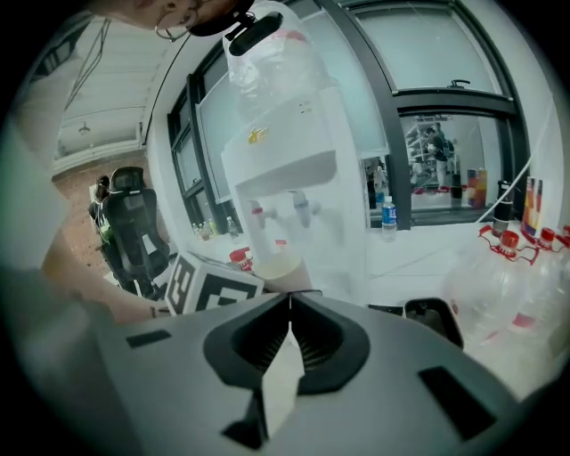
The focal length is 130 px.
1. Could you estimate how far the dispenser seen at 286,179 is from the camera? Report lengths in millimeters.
Around 246 mm.
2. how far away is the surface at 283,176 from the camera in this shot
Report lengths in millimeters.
Around 242 mm.
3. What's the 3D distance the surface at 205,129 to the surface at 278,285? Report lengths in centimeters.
Around 173.9 cm.
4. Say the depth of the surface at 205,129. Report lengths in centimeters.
Around 113.3 cm.
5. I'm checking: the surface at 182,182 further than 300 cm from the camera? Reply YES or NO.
NO.
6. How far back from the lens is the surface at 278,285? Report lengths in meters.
Around 0.183 m.
